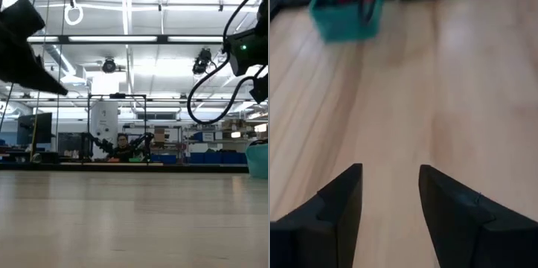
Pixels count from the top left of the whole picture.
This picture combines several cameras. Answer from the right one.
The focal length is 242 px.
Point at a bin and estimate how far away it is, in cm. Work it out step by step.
Location: (345, 18)
Edge pixels: (314, 21), (379, 21)
Size in pixels = 379 − 314 = 65 px
True size ≈ 12.1 cm
Distance from the camera = focal length × true size ÷ size in pixels = 242 × 12.1 ÷ 65 = 45.0 cm
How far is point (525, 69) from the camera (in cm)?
33.7
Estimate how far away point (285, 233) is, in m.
0.034
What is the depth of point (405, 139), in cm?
29.3
